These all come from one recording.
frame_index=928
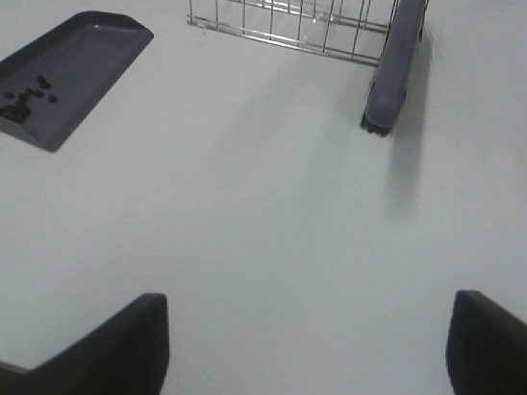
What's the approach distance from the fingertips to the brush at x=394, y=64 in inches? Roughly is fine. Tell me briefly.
Approximately 13 inches.
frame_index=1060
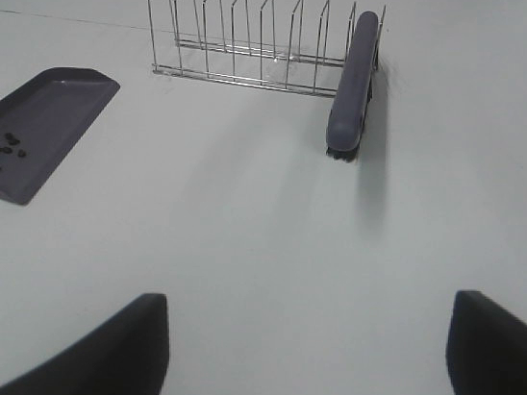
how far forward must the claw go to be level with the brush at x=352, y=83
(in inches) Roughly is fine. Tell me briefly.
Still 15 inches.
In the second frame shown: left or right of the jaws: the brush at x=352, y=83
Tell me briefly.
The brush at x=352, y=83? right.
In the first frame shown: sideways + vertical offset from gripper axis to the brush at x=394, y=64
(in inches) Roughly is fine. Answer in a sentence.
The move is 3 inches to the right and 1 inch up.
